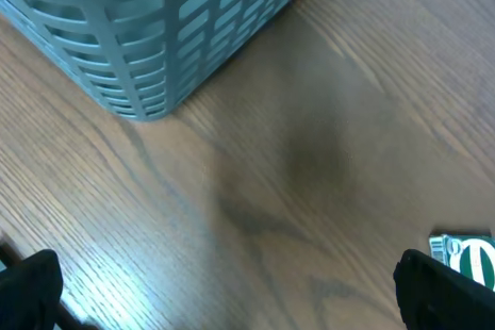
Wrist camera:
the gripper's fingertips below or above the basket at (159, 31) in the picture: below
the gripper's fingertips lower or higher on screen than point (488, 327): higher
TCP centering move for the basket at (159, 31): left: 3.4 centimeters, then up: 4.9 centimeters
